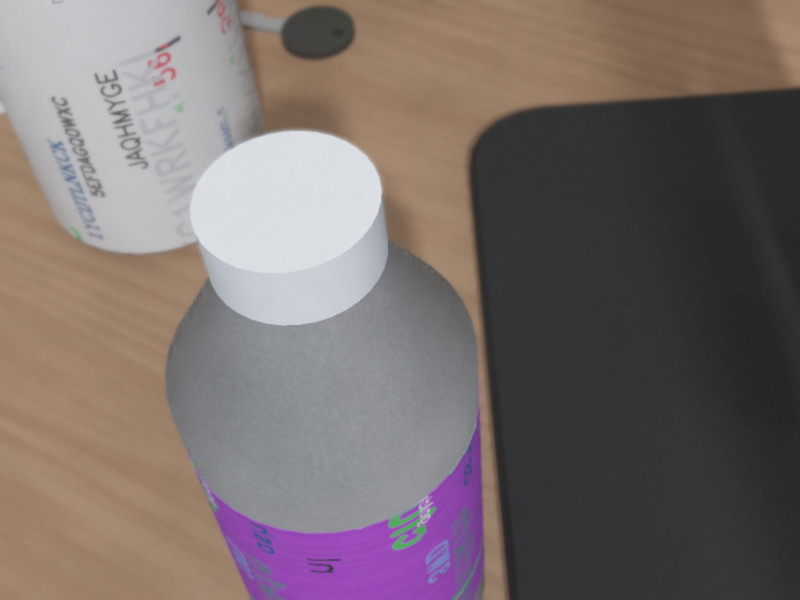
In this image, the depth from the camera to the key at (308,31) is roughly 16.4 inches.
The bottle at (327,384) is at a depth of 7.3 inches.
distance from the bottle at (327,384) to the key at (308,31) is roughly 10.1 inches
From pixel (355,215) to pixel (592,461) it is 5.6 inches.
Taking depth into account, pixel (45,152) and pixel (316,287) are 7.2 inches apart.
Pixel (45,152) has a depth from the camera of 12.9 inches.
